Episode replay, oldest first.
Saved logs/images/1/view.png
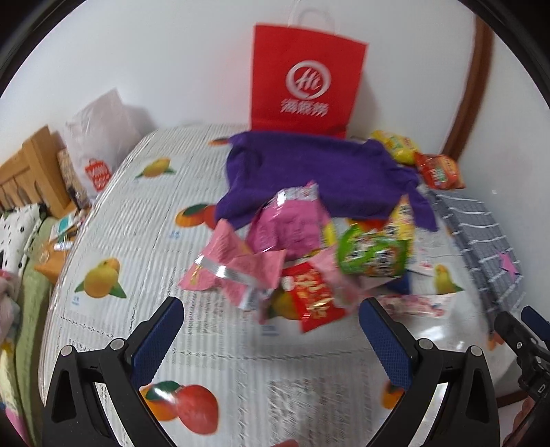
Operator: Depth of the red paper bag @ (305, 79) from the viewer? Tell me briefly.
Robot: Close to 32.5cm.
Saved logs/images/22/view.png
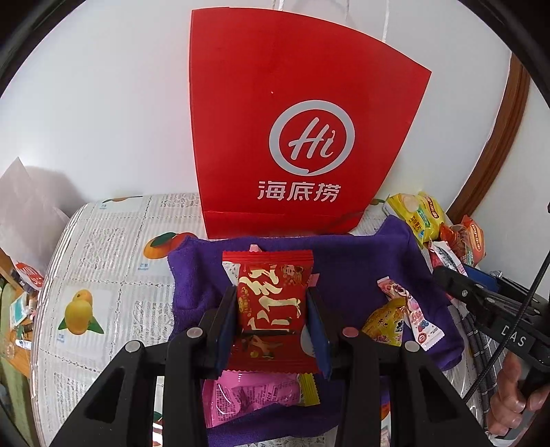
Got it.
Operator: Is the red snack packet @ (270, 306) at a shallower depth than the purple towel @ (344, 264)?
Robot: Yes.
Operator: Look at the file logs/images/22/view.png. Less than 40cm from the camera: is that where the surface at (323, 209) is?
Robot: Yes.
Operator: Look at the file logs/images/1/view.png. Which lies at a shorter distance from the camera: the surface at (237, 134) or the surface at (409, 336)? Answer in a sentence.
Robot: The surface at (409, 336) is closer.
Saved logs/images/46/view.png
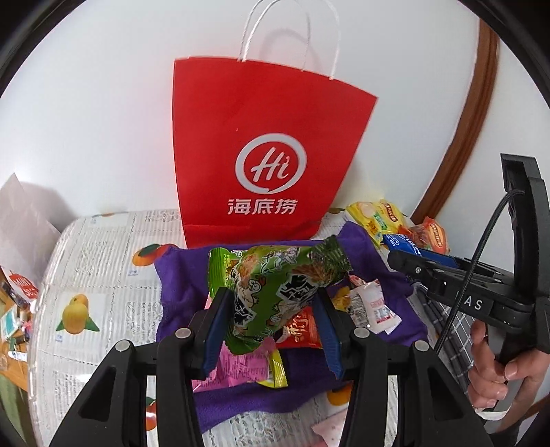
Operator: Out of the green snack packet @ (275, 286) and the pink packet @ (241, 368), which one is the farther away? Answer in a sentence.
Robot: It would be the pink packet.
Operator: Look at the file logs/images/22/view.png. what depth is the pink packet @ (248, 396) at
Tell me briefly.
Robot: Approximately 13.7cm.
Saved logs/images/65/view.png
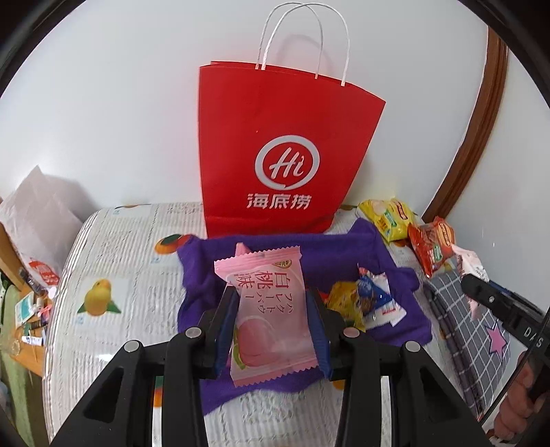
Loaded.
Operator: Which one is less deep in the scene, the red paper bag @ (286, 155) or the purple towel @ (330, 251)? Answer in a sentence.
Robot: That would be the red paper bag.
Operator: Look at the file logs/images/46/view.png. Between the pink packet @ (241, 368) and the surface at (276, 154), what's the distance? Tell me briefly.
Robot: Estimated: 23.3cm.
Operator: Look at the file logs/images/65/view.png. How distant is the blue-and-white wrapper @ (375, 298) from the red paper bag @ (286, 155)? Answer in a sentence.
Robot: I'd say 23.8cm.
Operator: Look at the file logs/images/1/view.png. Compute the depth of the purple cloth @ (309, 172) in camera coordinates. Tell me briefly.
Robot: 36.7cm or so.
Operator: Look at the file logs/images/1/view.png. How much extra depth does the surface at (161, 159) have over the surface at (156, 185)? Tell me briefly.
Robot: 5.0cm.
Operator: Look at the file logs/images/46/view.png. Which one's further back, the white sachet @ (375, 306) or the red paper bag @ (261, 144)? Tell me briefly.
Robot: Probably the white sachet.
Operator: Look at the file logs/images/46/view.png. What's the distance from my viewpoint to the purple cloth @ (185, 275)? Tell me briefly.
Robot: Maybe 26.2cm.
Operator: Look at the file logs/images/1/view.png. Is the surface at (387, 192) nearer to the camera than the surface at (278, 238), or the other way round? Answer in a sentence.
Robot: It looks like the surface at (278, 238) is nearer.
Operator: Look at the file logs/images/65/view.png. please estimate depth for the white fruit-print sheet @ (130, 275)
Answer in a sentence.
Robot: I'd say 27.9cm.
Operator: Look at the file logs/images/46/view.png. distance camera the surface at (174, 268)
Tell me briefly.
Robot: Maybe 25.5cm.
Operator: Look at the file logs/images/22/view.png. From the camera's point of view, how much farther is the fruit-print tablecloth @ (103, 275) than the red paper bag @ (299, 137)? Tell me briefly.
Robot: Approximately 4.2cm.
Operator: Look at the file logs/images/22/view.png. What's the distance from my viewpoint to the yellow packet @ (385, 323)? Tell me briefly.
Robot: Estimated at 18.3cm.
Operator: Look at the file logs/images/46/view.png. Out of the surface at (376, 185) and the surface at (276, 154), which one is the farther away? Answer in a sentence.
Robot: The surface at (376, 185) sits farther back.
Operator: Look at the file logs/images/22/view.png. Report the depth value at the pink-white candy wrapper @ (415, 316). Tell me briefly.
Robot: Depth: 21.1cm.
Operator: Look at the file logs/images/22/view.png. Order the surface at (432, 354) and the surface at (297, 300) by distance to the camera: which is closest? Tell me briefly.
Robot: The surface at (297, 300), it seems.
